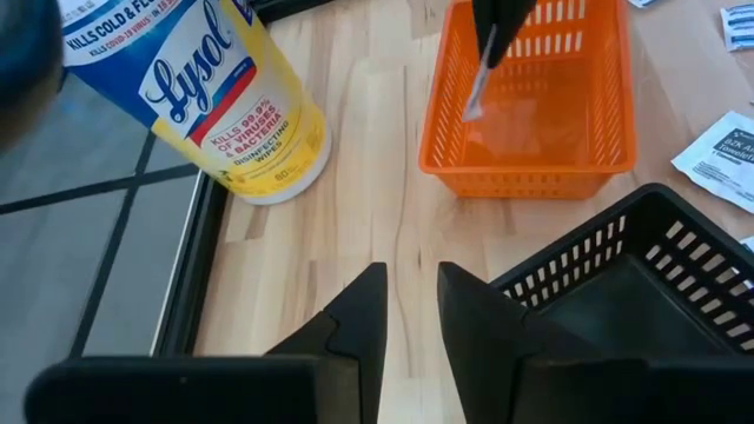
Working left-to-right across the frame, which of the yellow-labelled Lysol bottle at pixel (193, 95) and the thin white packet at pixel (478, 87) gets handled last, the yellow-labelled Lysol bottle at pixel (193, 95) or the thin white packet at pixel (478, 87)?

the thin white packet

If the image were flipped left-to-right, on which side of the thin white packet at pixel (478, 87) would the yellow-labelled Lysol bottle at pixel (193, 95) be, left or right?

right

